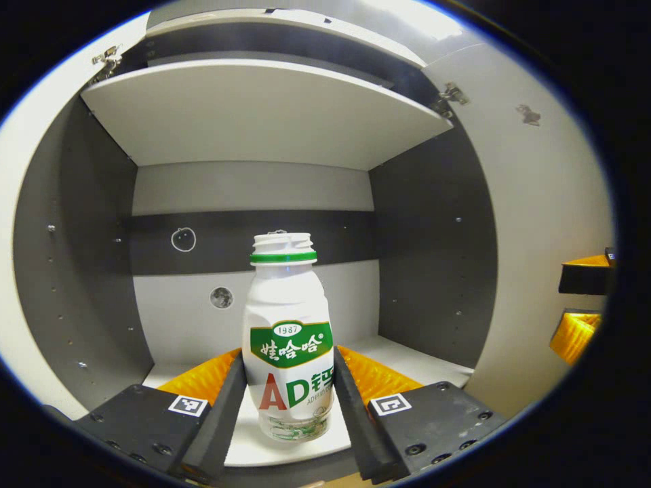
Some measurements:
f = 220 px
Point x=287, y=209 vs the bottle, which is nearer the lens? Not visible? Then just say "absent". The bottle
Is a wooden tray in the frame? No
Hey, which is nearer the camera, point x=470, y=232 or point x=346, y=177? Point x=470, y=232
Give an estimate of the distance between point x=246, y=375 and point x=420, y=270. 35.0 centimetres
